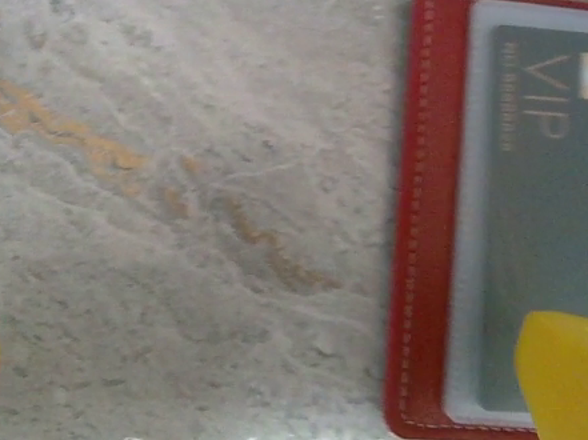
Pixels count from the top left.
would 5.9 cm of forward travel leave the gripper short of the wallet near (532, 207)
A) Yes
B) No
B
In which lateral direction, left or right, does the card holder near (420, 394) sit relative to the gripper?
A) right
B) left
A
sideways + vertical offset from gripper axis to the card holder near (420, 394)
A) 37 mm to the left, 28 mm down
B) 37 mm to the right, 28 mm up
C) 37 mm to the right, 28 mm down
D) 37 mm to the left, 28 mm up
C
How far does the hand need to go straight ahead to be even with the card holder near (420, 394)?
12 mm
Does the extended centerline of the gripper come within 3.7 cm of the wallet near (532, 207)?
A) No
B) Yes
A
